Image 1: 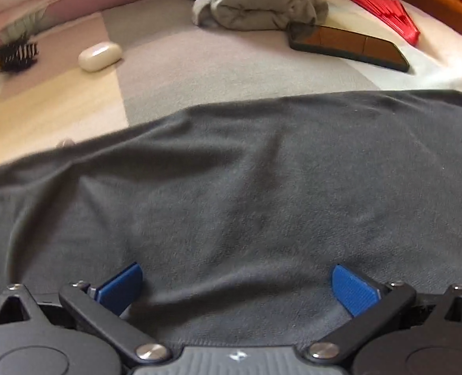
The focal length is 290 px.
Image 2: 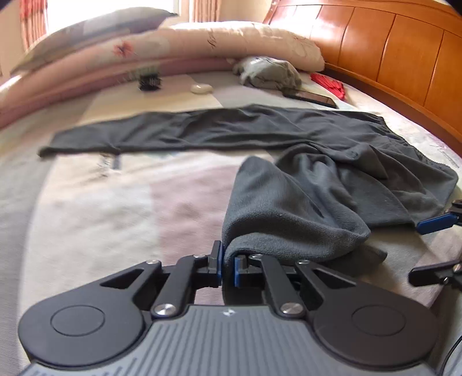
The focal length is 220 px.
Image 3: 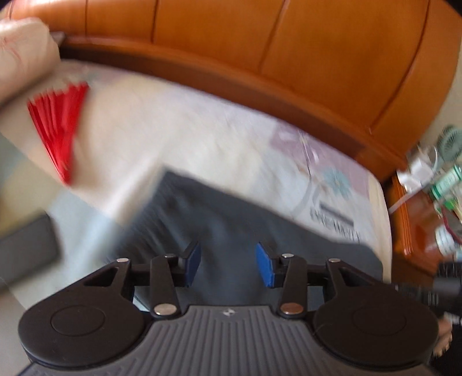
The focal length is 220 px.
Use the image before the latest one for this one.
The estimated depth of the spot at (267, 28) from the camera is 77 cm.
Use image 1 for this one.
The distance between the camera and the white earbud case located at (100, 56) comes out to 29 cm.
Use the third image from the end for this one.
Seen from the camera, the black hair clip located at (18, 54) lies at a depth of 32 cm.
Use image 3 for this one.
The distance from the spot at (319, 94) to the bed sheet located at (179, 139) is 27 cm.
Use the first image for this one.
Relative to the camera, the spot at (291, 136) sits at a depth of 21 cm.
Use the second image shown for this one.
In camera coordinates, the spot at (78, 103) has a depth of 53 cm.
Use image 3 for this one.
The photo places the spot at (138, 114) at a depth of 34 cm.
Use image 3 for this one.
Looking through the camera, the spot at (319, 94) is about 36 cm away.
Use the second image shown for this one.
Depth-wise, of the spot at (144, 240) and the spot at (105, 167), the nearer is the spot at (144, 240).
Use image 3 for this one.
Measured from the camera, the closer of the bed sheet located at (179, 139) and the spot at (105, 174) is the spot at (105, 174).
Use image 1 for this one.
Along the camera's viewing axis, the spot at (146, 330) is 13 cm out.
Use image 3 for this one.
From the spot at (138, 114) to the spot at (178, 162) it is 13 cm.
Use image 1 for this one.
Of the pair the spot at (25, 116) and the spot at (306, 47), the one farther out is the spot at (306, 47).
